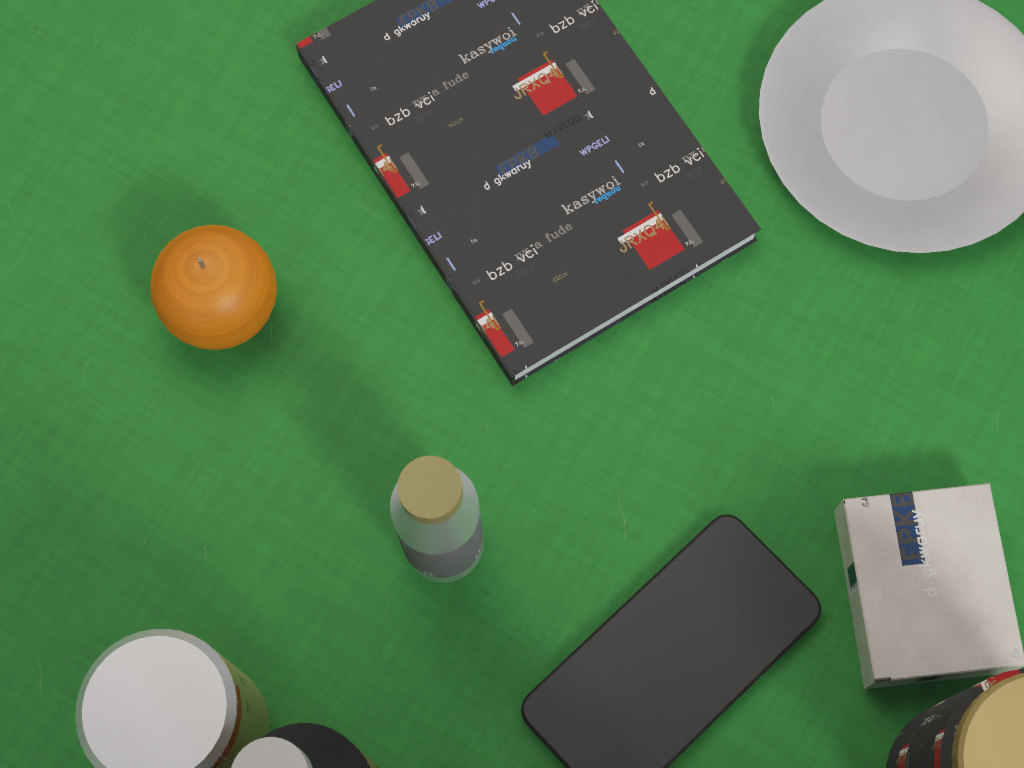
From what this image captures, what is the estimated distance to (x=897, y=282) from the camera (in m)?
0.934

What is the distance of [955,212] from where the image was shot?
93.5 cm

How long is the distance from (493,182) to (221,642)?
29.3 centimetres

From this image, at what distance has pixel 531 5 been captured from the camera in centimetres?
97.0

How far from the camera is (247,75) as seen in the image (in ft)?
3.209

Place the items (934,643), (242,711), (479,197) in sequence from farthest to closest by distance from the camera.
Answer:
(479,197) → (934,643) → (242,711)

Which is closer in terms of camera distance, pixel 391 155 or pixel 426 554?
pixel 426 554

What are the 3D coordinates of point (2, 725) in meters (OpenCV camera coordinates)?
(-0.265, 0.177, 0.867)

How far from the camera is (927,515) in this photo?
86.5 cm

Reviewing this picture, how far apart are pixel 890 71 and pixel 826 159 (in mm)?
70

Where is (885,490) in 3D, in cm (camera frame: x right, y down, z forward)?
(20.1, 5.7, 89.9)

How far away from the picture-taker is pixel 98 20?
99.0cm

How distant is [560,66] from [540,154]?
5.6cm

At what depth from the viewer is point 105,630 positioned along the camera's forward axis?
88.1 centimetres

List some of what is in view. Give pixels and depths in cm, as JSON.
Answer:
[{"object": "phone", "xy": [673, 654], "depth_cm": 86.6}, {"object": "bottle", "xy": [437, 519], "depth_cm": 77.4}]

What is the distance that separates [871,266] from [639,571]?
21.9cm

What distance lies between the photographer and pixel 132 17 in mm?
990

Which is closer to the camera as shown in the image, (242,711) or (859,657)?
(242,711)
